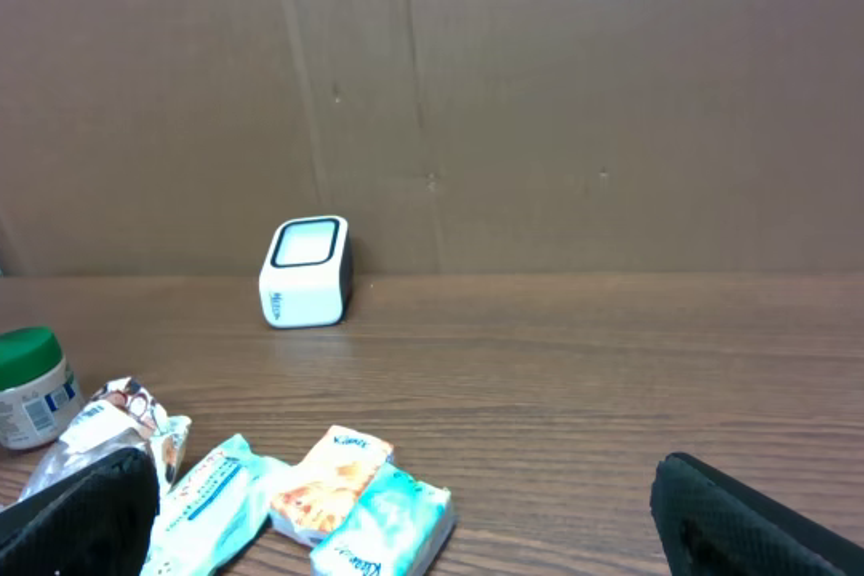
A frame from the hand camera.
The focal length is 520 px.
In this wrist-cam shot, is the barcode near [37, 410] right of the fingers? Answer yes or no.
No.
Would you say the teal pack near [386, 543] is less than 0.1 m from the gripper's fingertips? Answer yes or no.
No.
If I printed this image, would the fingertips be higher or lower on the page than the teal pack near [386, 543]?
Higher.
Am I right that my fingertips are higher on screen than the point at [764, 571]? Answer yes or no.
Yes.
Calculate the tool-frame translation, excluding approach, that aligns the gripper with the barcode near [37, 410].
Left by 30.4 cm, down by 19.5 cm.
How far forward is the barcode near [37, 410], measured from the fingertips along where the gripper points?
26.5 cm.
